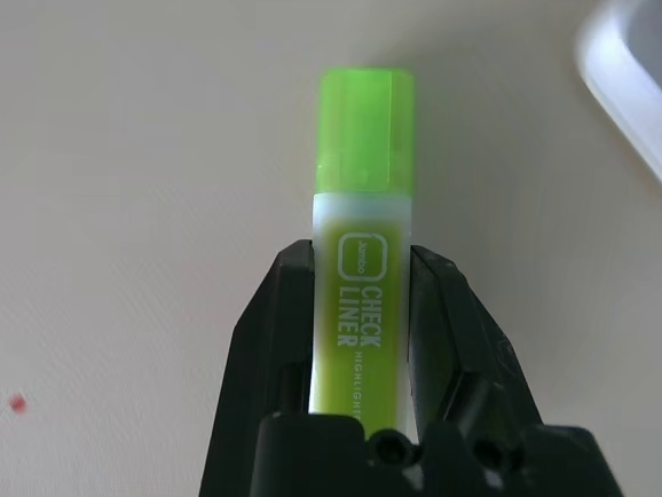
<question>Please tell me the depth of pixel [269, 156] as seen from the camera. Measure in millimetres.</question>
<answer>132</answer>
<question>So which is further, pixel [299, 79] or the highlighter @ [360, 252]?</question>
<answer>pixel [299, 79]</answer>
<question>What is the depth value of pixel [424, 111]? Measure in millimetres.</question>
<answer>128</answer>
<question>Which one is closer up, pixel [415, 326] or pixel [258, 214]?</question>
<answer>pixel [415, 326]</answer>
<question>Tell me the distance from the camera to pixel [648, 289]. Measure in millimetres.</question>
<answer>119</answer>
